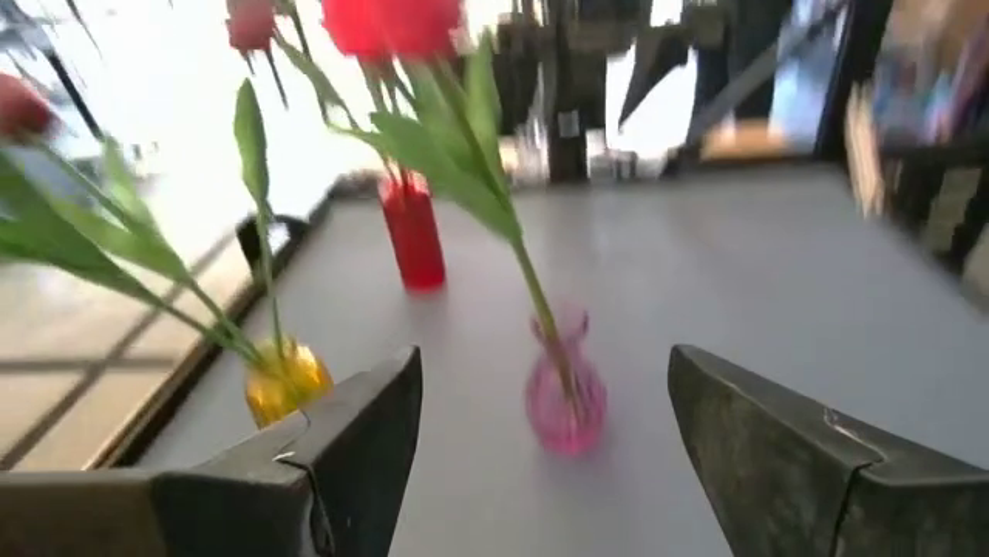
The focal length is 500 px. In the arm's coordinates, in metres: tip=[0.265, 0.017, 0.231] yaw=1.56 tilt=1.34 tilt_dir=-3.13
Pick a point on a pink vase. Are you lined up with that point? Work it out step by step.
Pink vase: at (564, 401)
Spot straight below the gripper: below the image
Error right in the image ≈ 0.016 m
Error up in the image ≈ 0.167 m
Image right, in the arm's axes = (cos(yaw), sin(yaw)) = (cos(1.56), sin(1.56)) = (0.011, 1.000)
Image up, in the arm's axes = (-sin(yaw), cos(yaw)) = (-1.000, 0.011)
Move = error right * image right + error up * image up = 0.016 * (0.011, 1.000) + 0.167 * (-1.000, 0.011) = (-0.167, 0.018) m
New position = tip + move = (0.265, 0.017) + (-0.167, 0.018) = (0.098, 0.035) m
Length of the move = sqrt((-0.167)^2 + 0.018^2) = 0.168 m
Lined up (within 0.02 m)? 0.168 >= 0.02, so no
